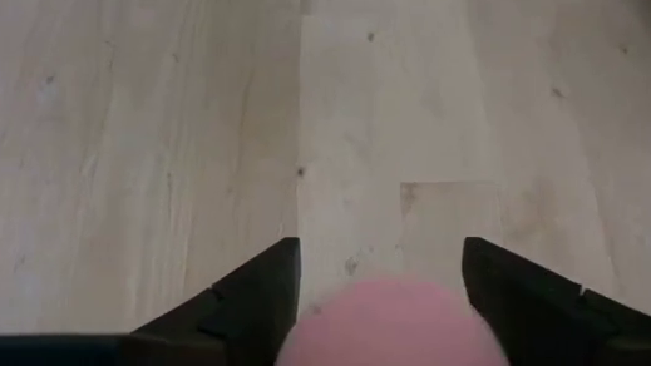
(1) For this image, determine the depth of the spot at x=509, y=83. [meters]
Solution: 0.20m or so.
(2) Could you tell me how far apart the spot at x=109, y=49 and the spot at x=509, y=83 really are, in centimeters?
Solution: About 20cm, straight-line.
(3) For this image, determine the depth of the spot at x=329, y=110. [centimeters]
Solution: The camera is 19cm from the spot at x=329, y=110.
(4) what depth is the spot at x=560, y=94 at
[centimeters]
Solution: The camera is 19cm from the spot at x=560, y=94.
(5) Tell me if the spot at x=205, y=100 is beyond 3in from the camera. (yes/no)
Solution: Yes
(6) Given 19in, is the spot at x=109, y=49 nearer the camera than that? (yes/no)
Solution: Yes
